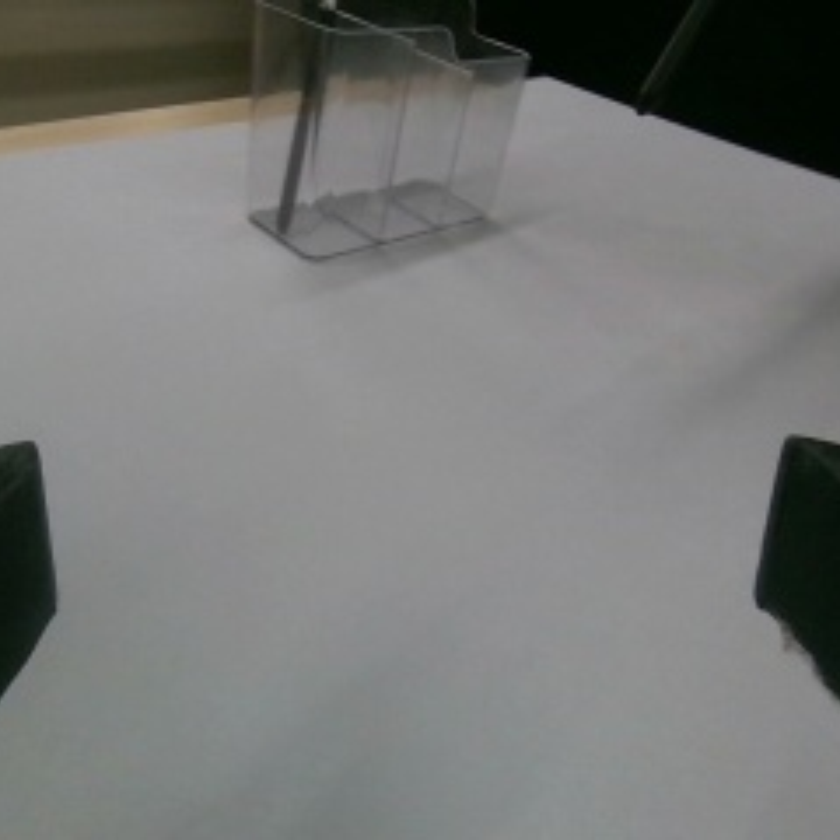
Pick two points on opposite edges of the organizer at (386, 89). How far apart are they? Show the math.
True span ≈ 12.9 cm
Edges: (253, 129), (509, 129)
Apparent span = 509 - 253 = 256 px
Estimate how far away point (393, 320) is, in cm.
32.3
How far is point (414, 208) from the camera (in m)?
0.375
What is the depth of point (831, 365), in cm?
33.6
